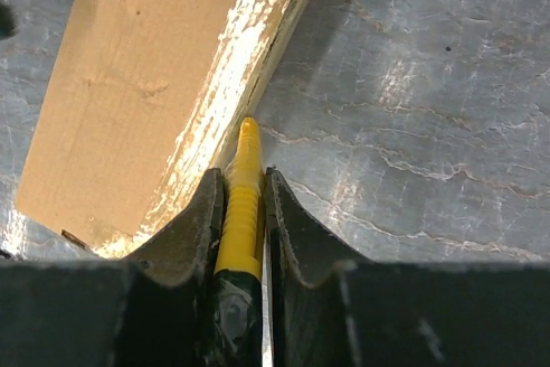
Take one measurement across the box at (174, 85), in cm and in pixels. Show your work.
Physical span ≈ 9.2 cm
Opposite edges: (62, 40), (244, 114)
Span in the image = √((244 − 62)² + (114 − 40)²) = 196 px
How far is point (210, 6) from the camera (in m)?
0.18
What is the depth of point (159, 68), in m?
0.20
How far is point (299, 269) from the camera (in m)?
0.07
